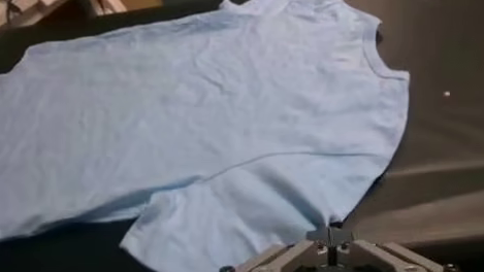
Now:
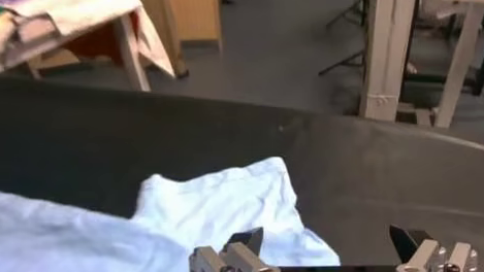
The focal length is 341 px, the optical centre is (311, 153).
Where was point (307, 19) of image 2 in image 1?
out of view
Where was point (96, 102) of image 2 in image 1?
[120, 20]
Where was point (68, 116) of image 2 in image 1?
[106, 31]
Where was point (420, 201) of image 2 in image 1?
[372, 5]
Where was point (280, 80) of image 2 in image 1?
hidden
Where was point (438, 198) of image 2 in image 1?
[383, 2]
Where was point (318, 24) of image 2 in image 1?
out of view
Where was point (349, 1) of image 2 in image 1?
out of view
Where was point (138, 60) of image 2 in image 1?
hidden
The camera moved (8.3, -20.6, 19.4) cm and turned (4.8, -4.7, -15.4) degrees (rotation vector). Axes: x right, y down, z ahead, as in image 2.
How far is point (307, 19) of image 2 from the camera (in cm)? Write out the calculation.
Match in image 1: out of view, so can't triangulate
Depth by eye ≈ 330.5 cm
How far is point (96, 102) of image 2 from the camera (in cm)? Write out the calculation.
Match in image 1: (120, 20)
Lens distortion: small
Corrected for the turn = (120, 20) rotated by (-4.8, 4.7, 15.4) degrees = (195, 17)
Shift in x = 195 - 96 = 99 px
Pixels from centre = 195 - 311 = -116 px
Depth = (focal length · move right - pixels from centre · move ahead) / shift = (341 · 8.3 - (-116) · 19.4) / 99 = (2830.3 - (-2250.4)) / 99 = 5080.7 / 99 = 51.3 cm
